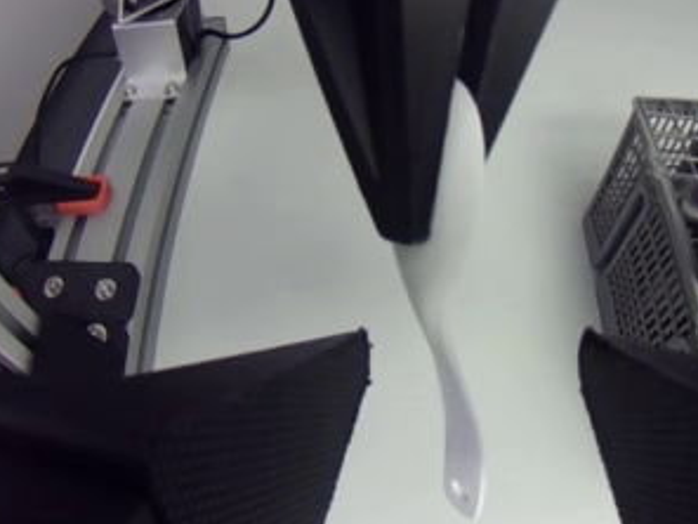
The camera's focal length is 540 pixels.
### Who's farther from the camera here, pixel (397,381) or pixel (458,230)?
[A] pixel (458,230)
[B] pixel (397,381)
B

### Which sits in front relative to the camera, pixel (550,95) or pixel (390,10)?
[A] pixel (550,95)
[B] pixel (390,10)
B

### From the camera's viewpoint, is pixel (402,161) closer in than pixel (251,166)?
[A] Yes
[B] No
A

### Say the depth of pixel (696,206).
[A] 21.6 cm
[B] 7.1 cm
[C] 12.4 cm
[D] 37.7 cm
A

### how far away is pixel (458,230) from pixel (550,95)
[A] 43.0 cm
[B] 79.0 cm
A

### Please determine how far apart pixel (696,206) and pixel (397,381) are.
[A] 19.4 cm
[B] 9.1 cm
A

